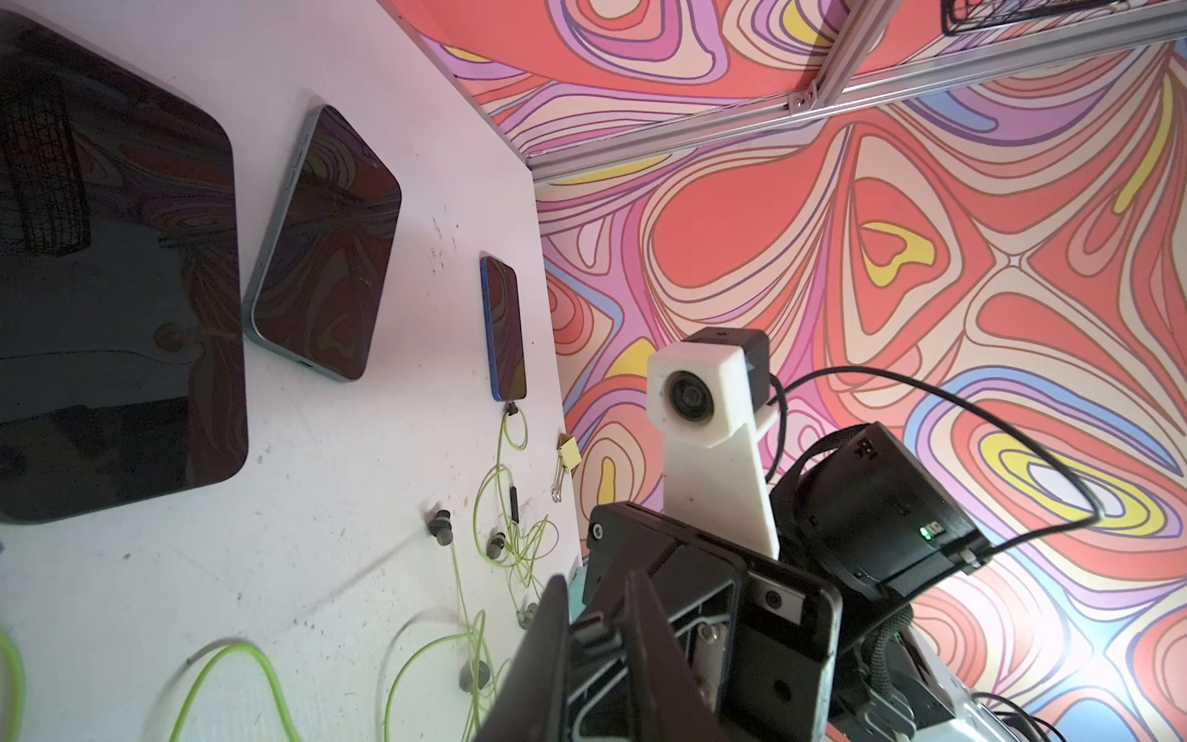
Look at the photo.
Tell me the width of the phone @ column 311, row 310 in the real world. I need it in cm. roughly 7.2 centimetres
